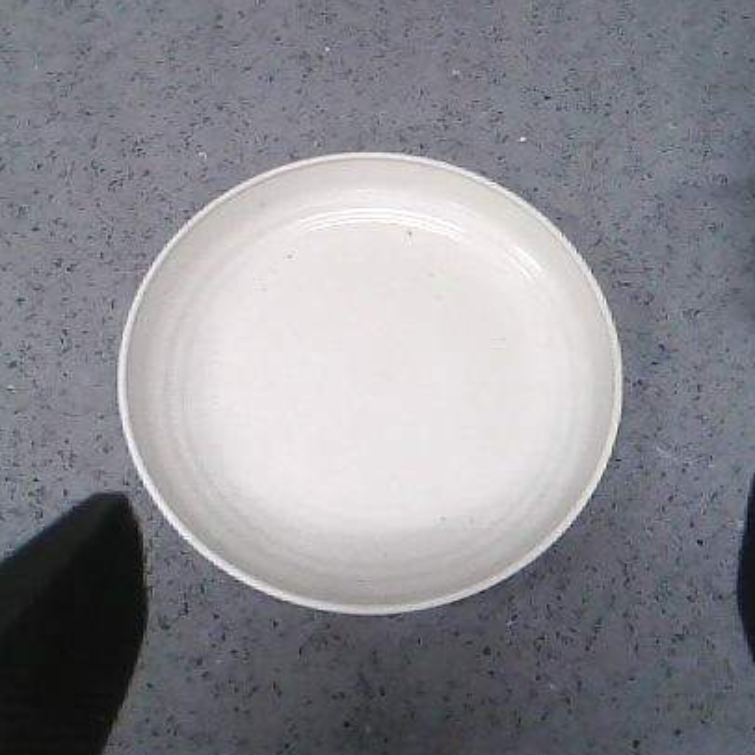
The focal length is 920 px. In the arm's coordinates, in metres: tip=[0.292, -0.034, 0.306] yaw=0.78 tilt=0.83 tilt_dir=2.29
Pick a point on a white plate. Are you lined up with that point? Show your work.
White plate: at (372, 365)
Where the gripper would land if lowered straight down: (378, 680)
Gap right in the picture ≈ -0.007 m
Gap up in the picture ≈ 0.118 m
Picture right, in the arm's axes = (cos(yaw), sin(yaw)) = (cos(0.78), sin(0.78)) = (0.711, 0.703)
Picture up, in the arm's axes = (-sin(yaw), cos(yaw)) = (-0.703, 0.711)
Move = gap right * picture right + gap up * picture up = -0.007 * (0.711, 0.703) + 0.118 * (-0.703, 0.711) = (-0.088, 0.079) m
Goal = tip + move = (0.292, -0.034) + (-0.088, 0.079) = (0.204, 0.045) m
Distance to move = sqrt((-0.088)^2 + 0.079^2) = 0.118 m
Lined up (within 0.02 m)? 0.118 >= 0.02, so no
